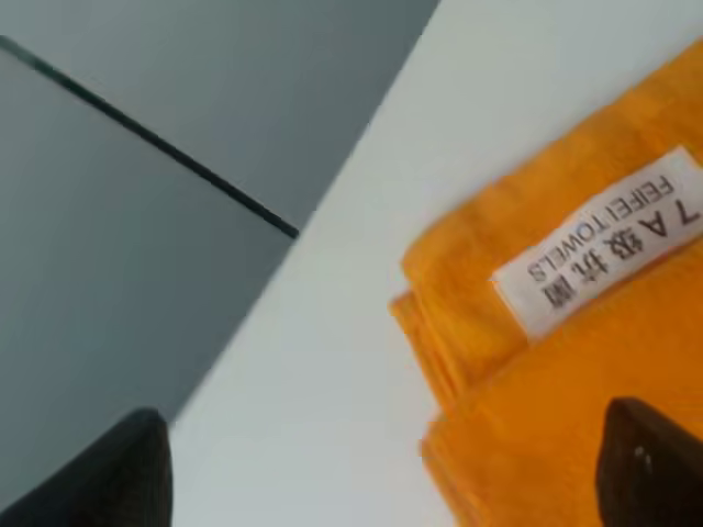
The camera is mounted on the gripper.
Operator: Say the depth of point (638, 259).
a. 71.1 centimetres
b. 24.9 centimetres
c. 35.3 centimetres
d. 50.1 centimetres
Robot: b
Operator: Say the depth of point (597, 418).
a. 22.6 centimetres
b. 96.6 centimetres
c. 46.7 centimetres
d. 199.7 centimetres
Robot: a
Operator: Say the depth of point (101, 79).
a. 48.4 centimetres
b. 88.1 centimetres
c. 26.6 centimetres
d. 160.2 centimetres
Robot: a
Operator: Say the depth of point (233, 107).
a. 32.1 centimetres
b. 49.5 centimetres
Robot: b
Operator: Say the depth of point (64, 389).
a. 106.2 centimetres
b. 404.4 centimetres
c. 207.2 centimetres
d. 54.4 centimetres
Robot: d
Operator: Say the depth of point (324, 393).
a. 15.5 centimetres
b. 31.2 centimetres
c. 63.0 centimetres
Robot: b
